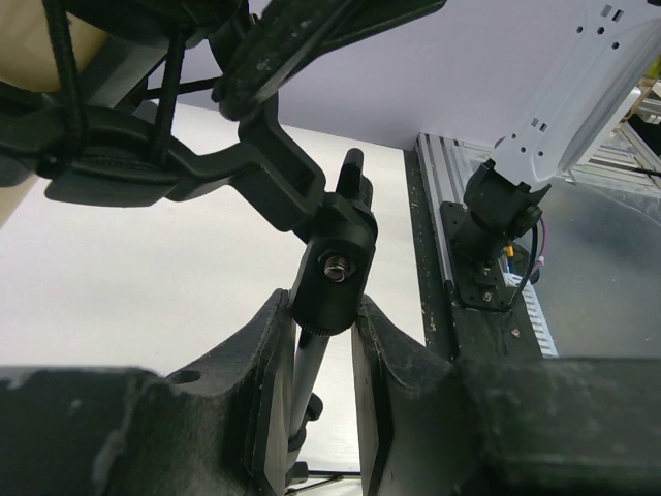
Operator: Under 100 cm from the camera, pixel <401, 319>?
Robot: yes
Operator: distance from camera to pixel <623, 352>, in centimeters? Number only.
Robot: 50.4
Operator: Let me know the depth of pixel <599, 167>. I need it in centimeters. Number only.
Robot: 83.5
Operator: Looking at this photo, would you say pixel <452, 40> is nearer to the camera than pixel <327, 473>?
Robot: no
Operator: I want to know how far pixel <302, 80> is from the camera. I need it in centimeters. Number only.
Robot: 72.4
